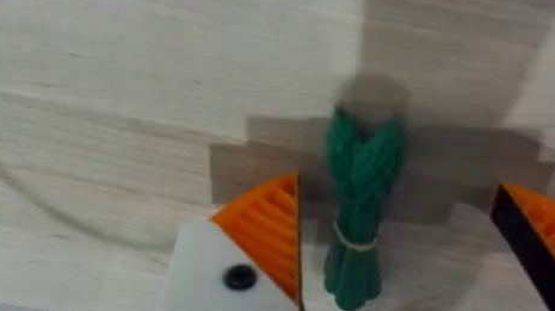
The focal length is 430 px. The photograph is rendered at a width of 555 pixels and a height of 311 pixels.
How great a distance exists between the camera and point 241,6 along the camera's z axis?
0.17 m

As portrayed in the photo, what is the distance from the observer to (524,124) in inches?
7.09

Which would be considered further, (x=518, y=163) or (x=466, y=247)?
(x=466, y=247)

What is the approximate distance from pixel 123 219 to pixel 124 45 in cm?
9.0

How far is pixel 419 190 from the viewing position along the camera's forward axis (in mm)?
199

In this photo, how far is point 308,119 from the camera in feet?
0.61

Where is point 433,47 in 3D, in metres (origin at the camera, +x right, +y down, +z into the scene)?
(0.061, -0.042, 0.168)

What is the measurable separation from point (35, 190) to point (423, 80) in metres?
0.19

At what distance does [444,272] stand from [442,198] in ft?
0.15

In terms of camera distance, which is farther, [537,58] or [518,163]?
[518,163]

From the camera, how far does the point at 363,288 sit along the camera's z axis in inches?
8.04

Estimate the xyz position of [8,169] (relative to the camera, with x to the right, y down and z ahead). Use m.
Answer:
(-0.128, 0.007, 0.213)

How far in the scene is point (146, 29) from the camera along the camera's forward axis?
0.574 feet

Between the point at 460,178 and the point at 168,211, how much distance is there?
0.14 metres

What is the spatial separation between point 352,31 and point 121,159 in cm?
11.9

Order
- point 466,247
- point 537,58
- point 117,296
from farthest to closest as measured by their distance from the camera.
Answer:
point 117,296
point 466,247
point 537,58

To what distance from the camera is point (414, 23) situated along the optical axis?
16.5 cm

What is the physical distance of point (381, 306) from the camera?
0.24 metres

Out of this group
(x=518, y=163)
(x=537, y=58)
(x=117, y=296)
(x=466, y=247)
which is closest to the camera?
(x=537, y=58)

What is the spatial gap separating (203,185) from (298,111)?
6.0 cm

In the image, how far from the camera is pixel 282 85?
0.18 meters

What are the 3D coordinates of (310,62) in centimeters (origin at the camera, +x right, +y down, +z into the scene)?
(1.4, -3.7, 17.6)

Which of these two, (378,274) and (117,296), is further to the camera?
(117,296)
